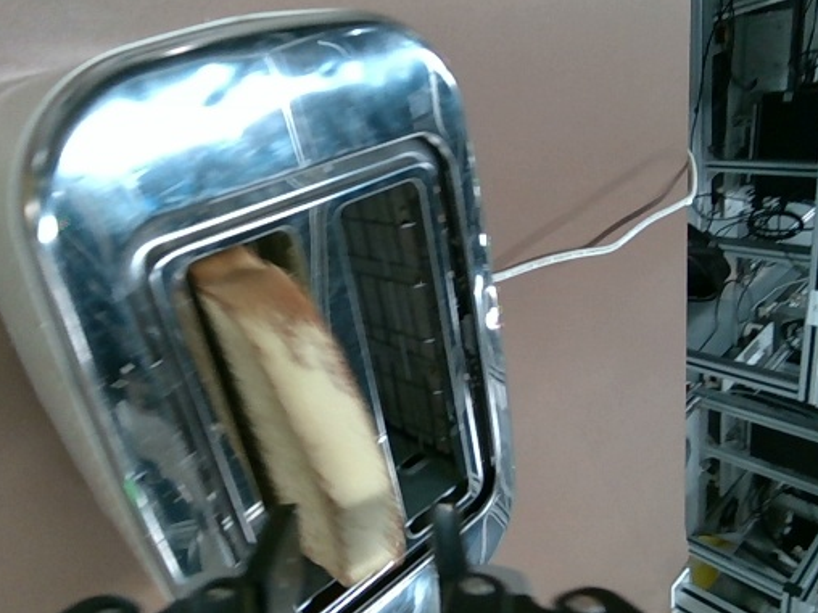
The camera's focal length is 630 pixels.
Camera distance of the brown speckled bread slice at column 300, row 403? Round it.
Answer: The range from the camera to the brown speckled bread slice at column 300, row 403 is 6 inches.
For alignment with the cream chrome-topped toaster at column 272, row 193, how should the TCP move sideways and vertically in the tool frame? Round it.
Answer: The end effector points straight at the cream chrome-topped toaster at column 272, row 193 after shifting 1 inch left and 4 inches up.
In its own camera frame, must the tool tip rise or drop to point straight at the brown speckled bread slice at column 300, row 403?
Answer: Judging by the wrist camera, the tool tip reaches alignment with the brown speckled bread slice at column 300, row 403 by moving up.
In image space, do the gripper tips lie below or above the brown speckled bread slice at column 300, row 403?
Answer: The gripper tips appear below the brown speckled bread slice at column 300, row 403 in the 2D image.
